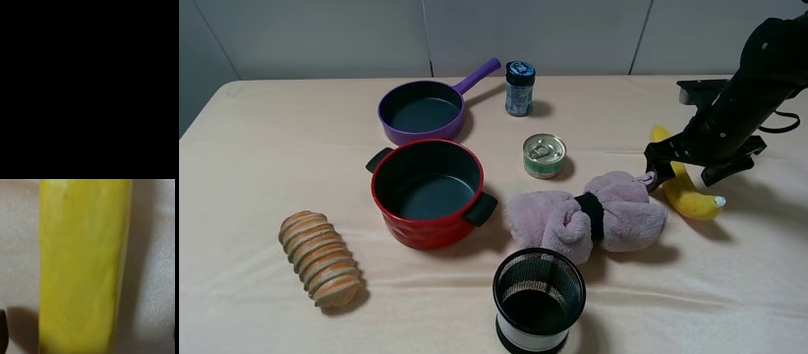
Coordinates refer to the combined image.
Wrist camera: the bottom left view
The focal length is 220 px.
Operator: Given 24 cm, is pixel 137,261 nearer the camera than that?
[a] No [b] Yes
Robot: [b]
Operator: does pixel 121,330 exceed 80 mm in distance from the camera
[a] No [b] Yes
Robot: [b]
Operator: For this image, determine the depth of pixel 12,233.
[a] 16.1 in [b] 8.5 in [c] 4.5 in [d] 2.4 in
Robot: [c]
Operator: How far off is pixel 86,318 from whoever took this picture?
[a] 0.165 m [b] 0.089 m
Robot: [b]
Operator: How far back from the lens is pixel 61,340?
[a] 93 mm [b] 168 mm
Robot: [a]
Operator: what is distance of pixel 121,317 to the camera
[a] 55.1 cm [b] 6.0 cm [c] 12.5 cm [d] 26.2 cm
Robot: [c]
